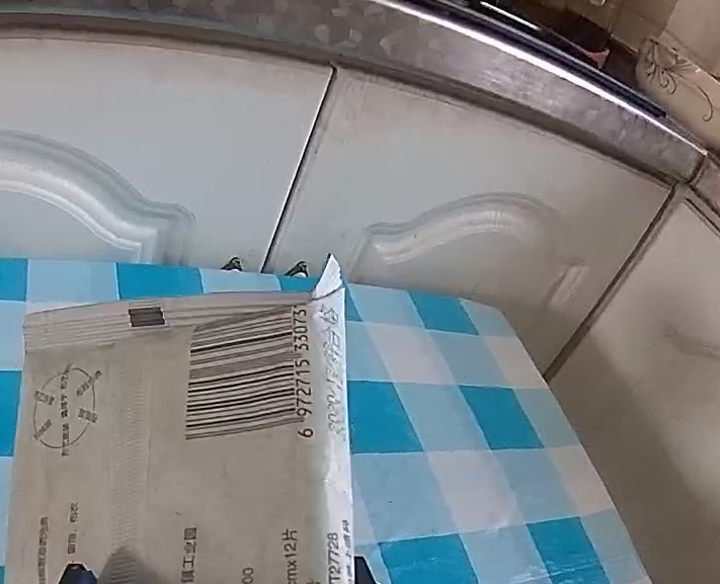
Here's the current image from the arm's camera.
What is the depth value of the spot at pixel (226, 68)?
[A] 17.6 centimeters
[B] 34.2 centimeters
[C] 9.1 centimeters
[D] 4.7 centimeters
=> [B] 34.2 centimeters
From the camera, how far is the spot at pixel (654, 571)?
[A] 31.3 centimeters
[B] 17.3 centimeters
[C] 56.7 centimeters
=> [C] 56.7 centimeters
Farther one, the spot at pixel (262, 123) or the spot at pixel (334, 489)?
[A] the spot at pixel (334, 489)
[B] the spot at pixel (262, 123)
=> [B] the spot at pixel (262, 123)
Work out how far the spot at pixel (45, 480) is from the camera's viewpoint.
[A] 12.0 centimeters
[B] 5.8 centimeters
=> [A] 12.0 centimeters
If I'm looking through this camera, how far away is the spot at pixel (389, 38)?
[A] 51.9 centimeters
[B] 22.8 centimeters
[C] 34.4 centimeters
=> [C] 34.4 centimeters
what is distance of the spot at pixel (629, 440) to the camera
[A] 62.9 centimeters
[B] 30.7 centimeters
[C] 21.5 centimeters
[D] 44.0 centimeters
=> [A] 62.9 centimeters
